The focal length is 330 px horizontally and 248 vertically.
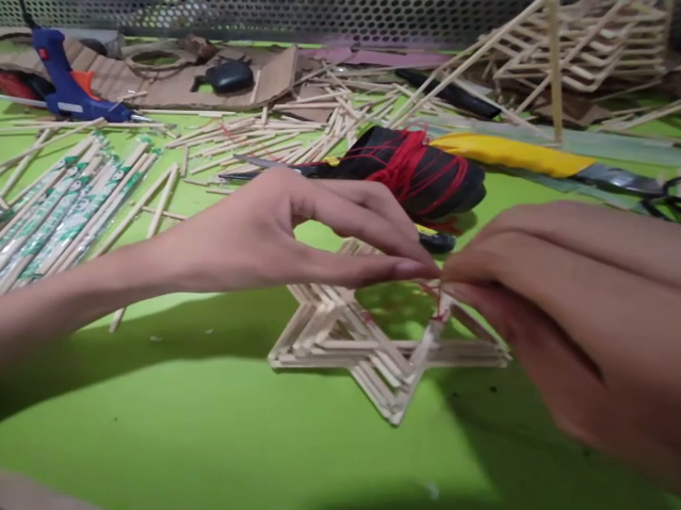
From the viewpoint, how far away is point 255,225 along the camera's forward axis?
13.3cm

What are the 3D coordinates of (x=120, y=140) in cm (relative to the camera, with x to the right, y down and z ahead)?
(-22.4, -16.0, 28.6)

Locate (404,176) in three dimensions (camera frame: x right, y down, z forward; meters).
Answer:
(0.039, -0.069, 0.239)

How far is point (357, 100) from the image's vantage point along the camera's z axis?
1.206 ft

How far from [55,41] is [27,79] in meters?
0.078

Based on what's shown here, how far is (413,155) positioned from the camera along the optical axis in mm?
238

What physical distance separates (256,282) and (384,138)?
16.7cm

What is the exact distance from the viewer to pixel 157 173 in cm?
26.9

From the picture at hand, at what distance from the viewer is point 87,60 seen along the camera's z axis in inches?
11.21

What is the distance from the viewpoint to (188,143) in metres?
0.299

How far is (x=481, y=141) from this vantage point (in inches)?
12.70

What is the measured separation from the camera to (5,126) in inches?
10.45

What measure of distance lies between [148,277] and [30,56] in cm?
38.3

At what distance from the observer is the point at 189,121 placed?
32.0 cm

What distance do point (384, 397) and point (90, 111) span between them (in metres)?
0.415

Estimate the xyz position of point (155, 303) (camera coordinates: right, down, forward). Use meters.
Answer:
(-0.131, 0.050, 0.223)
